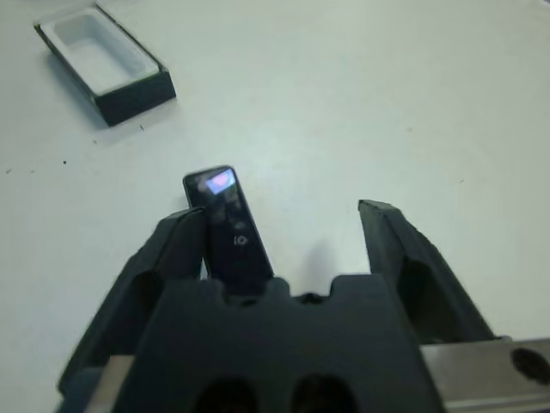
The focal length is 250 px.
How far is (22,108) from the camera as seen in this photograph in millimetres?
161

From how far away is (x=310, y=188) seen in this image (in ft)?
0.513

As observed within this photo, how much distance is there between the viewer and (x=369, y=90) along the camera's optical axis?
20.5 cm

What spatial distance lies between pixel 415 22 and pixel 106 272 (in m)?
0.349

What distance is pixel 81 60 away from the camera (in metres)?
0.181

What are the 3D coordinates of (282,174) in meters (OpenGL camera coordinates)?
(-0.001, 0.029, -0.159)

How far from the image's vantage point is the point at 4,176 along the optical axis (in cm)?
13.8

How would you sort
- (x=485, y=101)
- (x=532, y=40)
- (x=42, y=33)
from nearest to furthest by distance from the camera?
(x=42, y=33), (x=485, y=101), (x=532, y=40)

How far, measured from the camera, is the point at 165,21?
22.0cm

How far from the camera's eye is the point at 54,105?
16.5 centimetres

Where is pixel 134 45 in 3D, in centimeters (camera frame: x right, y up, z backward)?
(-10.0, 11.8, -16.9)

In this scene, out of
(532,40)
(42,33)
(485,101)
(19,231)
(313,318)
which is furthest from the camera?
(532,40)

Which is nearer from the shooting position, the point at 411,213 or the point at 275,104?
the point at 411,213

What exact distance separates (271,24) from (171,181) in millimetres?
187

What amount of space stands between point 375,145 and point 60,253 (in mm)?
194

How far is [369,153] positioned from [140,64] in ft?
0.534

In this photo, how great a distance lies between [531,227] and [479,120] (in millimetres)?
94

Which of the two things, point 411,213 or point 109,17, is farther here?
point 109,17

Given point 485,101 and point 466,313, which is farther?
point 485,101

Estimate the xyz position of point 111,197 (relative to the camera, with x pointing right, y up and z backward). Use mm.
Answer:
(-95, 13, -140)

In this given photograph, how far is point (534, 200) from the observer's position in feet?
0.558

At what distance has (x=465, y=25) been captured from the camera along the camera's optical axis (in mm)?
272

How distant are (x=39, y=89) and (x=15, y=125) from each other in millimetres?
34
